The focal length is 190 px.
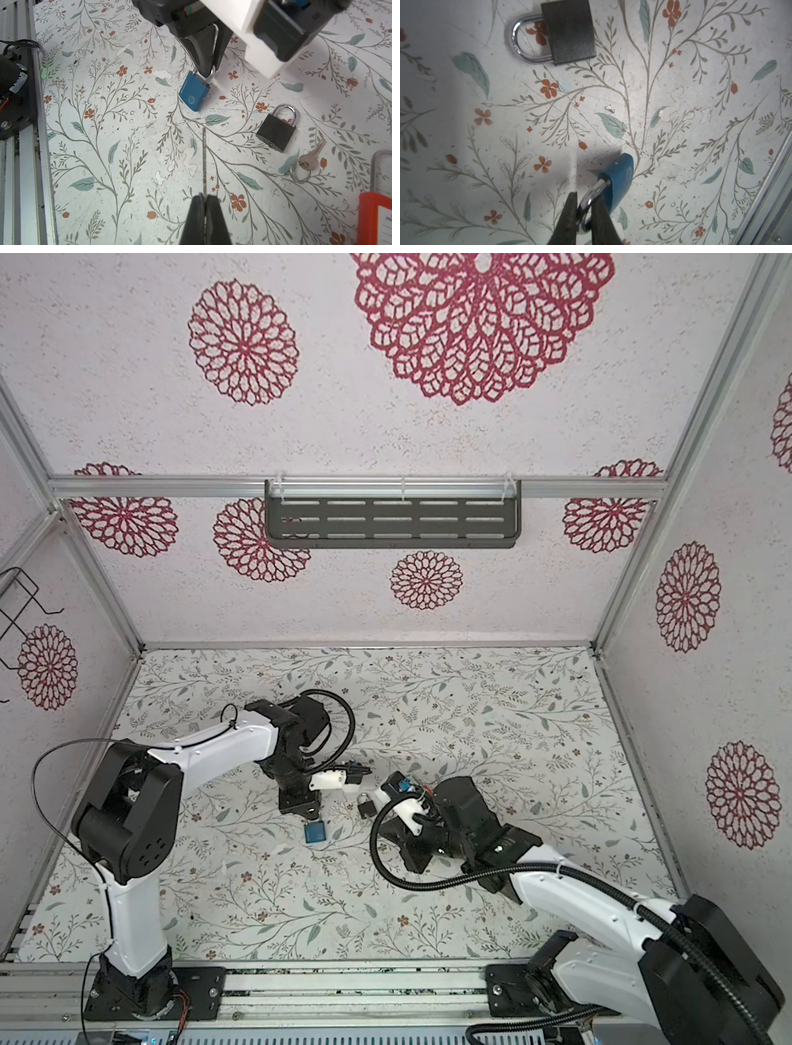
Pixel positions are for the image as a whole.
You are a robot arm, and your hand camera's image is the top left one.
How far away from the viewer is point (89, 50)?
341 millimetres

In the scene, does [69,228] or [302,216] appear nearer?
[302,216]

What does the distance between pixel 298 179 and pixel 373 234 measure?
0.061 meters

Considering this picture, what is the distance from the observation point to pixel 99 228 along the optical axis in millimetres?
221

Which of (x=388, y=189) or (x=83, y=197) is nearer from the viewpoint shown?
(x=388, y=189)

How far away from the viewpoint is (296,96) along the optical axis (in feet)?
0.721

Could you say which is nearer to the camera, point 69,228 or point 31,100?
point 69,228

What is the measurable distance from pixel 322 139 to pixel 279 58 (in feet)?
0.443

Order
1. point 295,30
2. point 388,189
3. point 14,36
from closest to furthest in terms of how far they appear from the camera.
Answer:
point 295,30, point 388,189, point 14,36

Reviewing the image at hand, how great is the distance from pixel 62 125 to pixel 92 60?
0.115 metres

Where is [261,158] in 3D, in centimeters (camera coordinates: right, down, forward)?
(7.2, 3.6, 20.5)

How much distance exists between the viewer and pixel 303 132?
0.670 feet

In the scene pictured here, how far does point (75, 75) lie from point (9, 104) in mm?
105

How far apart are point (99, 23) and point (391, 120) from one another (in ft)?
1.561

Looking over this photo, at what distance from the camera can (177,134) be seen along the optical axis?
0.785 feet

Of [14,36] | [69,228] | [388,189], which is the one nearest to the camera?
[388,189]

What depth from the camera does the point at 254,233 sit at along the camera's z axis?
18.4cm

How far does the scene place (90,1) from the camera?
1.339ft

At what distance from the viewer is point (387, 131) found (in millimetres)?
184

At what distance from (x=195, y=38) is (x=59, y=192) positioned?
239 millimetres

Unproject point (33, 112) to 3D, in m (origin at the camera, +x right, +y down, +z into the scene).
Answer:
(-0.249, -0.016, 0.303)

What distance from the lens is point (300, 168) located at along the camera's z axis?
0.193 metres

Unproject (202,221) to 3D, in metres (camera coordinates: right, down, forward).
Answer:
(0.003, 0.036, 0.080)
